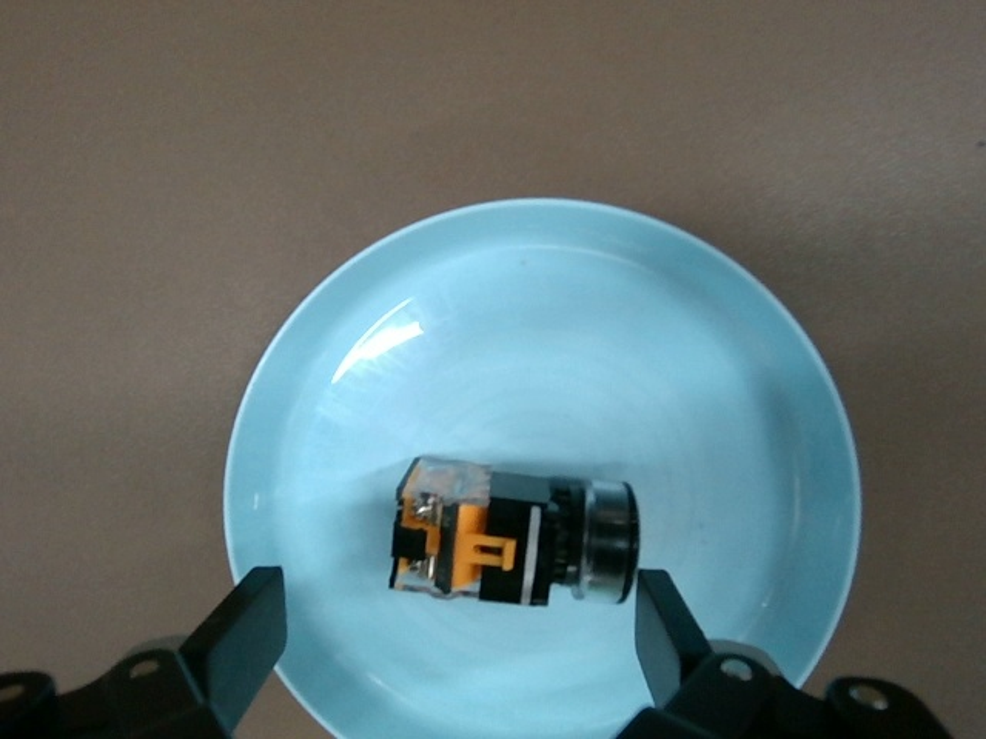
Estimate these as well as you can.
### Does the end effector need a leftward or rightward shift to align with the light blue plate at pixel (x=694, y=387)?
right

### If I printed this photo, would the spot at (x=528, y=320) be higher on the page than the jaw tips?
yep

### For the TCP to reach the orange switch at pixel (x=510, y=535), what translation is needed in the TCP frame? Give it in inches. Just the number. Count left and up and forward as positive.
[-0.5, +0.8, -0.2]

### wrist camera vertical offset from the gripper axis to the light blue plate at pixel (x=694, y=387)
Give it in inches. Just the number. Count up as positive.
+2.3

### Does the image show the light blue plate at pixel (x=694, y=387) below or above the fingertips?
above

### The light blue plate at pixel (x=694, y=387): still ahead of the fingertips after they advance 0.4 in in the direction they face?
yep

